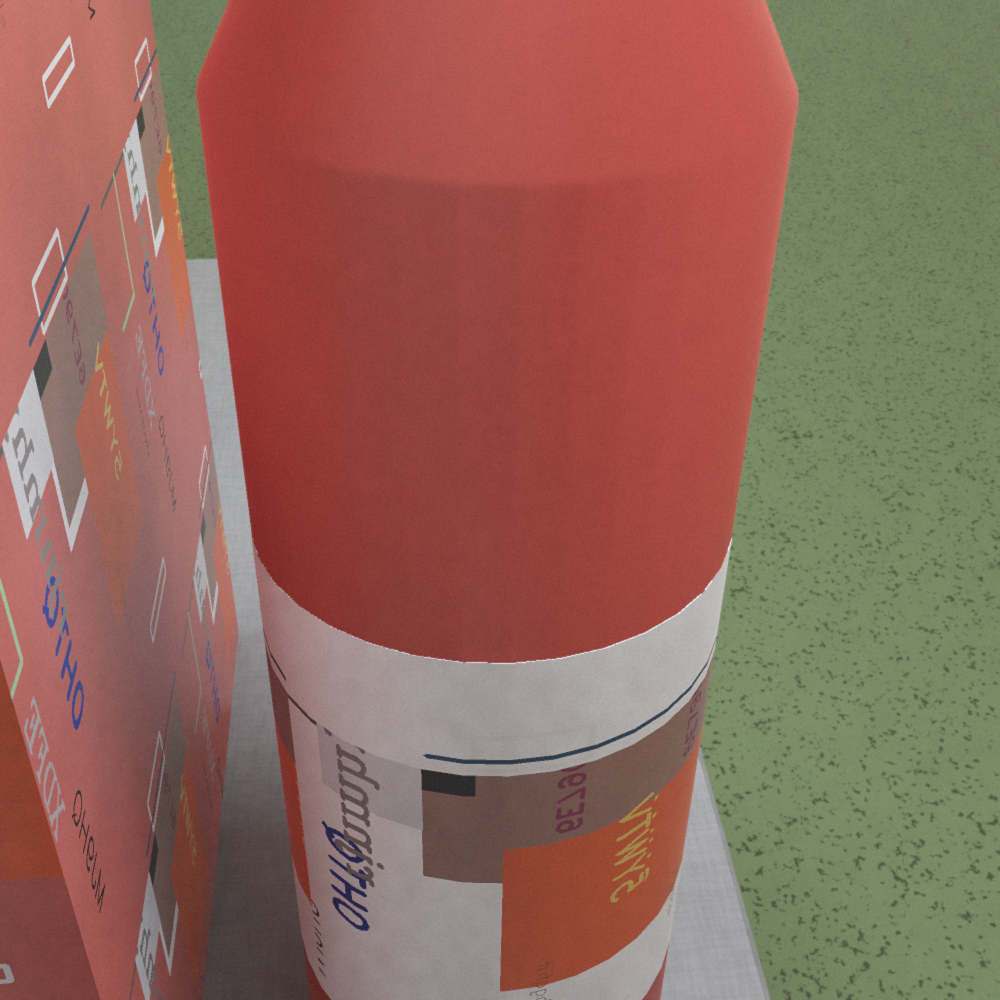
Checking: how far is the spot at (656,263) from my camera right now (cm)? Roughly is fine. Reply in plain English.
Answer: The picture puts the spot at (656,263) at a depth of 16 cm.
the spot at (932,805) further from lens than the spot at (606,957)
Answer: Yes.
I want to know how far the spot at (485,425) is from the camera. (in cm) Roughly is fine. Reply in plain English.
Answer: The camera is separated from the spot at (485,425) by 17 cm.
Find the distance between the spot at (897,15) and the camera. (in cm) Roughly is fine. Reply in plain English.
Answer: Judging by eye, the spot at (897,15) is 398 cm from the camera.
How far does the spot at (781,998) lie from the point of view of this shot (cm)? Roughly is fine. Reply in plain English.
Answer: Measured from the camera, the spot at (781,998) is 110 cm away.
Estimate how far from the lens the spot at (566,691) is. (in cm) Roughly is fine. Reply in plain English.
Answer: The camera is separated from the spot at (566,691) by 20 cm.
